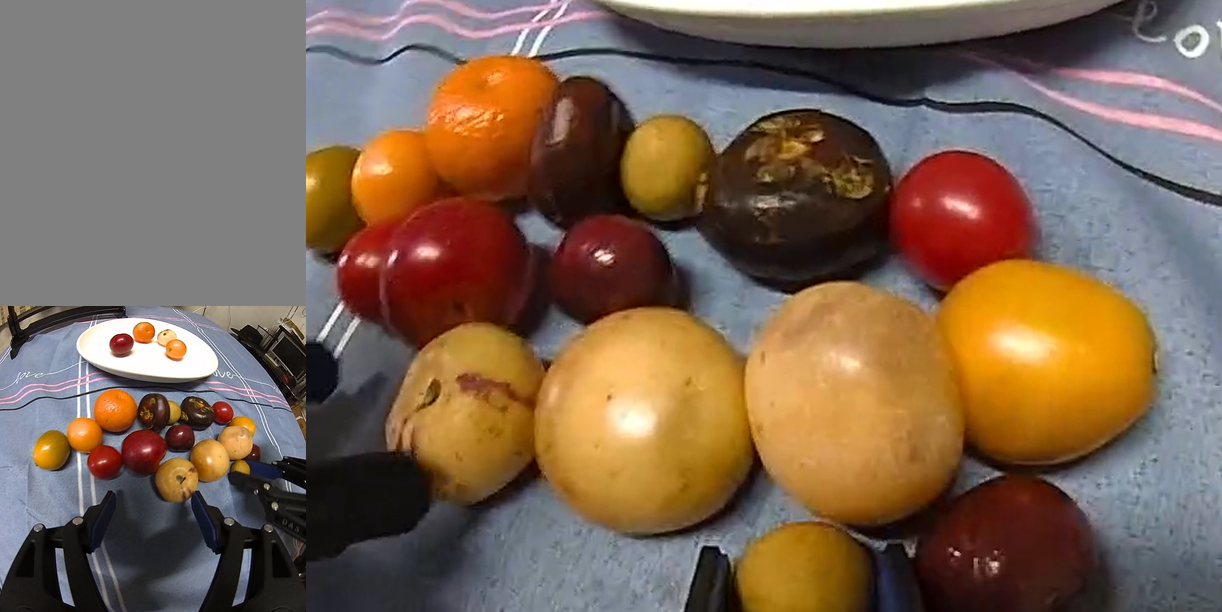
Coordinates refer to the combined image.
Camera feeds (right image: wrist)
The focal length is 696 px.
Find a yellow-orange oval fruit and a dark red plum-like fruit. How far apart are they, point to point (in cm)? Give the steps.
Yellow-orange oval fruit: pixel (1045, 362), depth ≈ 10.8 cm
Dark red plum-like fruit: pixel (1001, 550), depth ≈ 10.6 cm
Difference across the image ≈ 3.1 cm
Depth difference = 10.8 - 10.6 = 0.2 cm
Straight-line distance = √(difference across the image² + depth difference²) = √(3.1² + 0.2²) = 3.1 cm
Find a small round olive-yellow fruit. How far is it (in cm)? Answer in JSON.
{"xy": [802, 598], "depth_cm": 10.8}
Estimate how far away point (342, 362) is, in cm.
18.1
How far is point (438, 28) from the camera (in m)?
0.25
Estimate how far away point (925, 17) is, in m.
0.15
